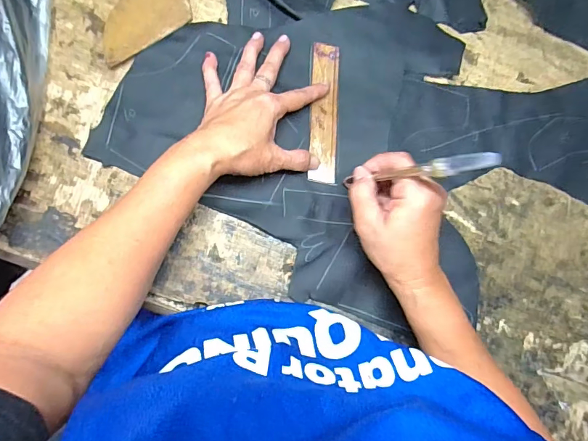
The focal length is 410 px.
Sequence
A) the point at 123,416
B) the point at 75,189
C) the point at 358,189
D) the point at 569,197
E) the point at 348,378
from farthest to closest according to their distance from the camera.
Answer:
the point at 569,197, the point at 75,189, the point at 358,189, the point at 348,378, the point at 123,416

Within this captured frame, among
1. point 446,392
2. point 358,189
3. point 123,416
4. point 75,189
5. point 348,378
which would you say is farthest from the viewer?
point 75,189

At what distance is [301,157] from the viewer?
365 millimetres

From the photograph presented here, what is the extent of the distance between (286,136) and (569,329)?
0.33m

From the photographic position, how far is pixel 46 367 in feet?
0.84

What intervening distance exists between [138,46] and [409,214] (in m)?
0.29

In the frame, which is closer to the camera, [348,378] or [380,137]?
[348,378]

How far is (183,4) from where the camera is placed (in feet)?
1.29

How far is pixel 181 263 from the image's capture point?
369 mm

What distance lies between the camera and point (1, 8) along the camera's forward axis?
1.069ft

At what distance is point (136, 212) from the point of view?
0.30 meters

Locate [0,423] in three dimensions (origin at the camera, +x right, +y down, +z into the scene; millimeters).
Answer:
(-139, 96, 194)

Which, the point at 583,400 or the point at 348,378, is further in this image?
the point at 583,400

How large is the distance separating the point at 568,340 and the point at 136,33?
50.5 centimetres

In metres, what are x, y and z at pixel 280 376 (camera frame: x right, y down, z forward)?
(-0.008, 0.097, 0.253)

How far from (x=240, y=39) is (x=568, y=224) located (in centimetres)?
37.4

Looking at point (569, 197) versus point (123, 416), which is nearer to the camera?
point (123, 416)

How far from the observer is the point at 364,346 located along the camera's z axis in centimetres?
29.2

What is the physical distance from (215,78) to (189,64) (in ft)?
0.10

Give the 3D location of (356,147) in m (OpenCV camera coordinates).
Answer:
(0.059, -0.070, 0.392)

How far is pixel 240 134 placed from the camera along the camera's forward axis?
328 millimetres

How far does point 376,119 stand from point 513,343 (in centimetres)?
25.3

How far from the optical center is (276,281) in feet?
1.24
